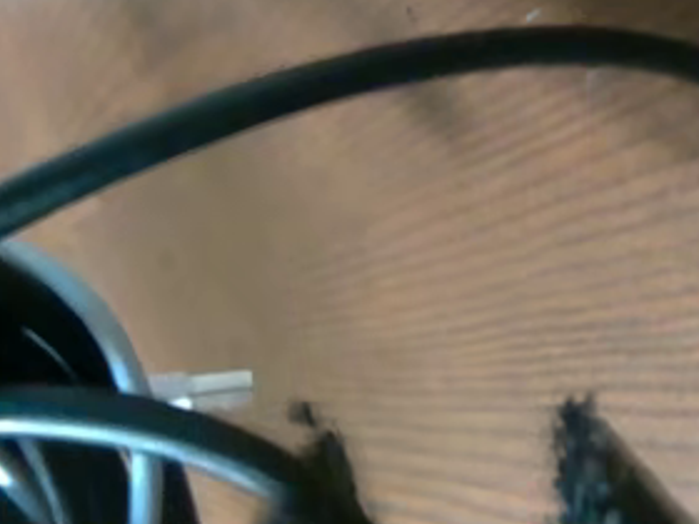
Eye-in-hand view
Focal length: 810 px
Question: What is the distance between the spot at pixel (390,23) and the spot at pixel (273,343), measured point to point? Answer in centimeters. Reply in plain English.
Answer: About 15.7 cm.

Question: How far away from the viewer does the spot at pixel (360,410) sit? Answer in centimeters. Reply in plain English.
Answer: I'd say 26.8 cm.

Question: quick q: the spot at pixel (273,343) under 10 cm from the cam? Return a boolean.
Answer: False

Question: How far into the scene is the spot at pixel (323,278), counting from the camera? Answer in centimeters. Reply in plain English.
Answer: Approximately 25.8 cm.

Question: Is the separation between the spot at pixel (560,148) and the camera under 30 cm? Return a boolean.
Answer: True

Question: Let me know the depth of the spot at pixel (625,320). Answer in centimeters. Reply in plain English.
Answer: It's roughly 15.4 cm from the lens.

